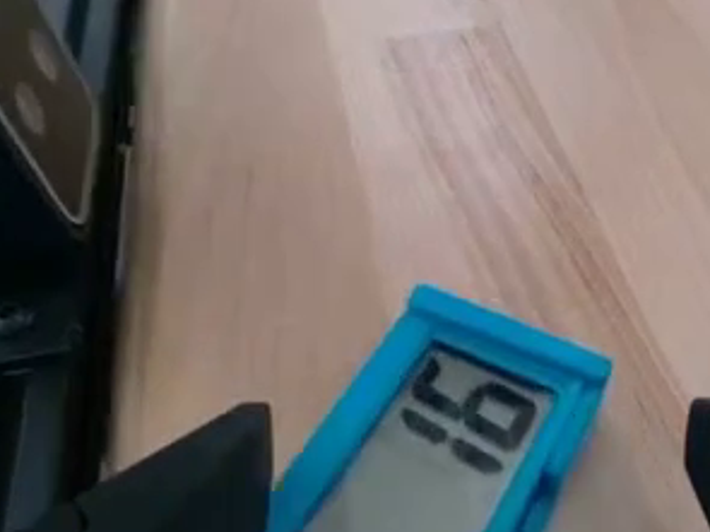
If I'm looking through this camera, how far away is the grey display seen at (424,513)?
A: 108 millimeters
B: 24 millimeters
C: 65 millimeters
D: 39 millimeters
A
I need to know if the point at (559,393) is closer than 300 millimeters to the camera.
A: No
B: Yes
B
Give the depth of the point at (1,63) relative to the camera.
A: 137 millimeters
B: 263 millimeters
A
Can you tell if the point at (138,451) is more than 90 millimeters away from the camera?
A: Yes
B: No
A
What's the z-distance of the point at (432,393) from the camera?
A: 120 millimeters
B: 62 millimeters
A
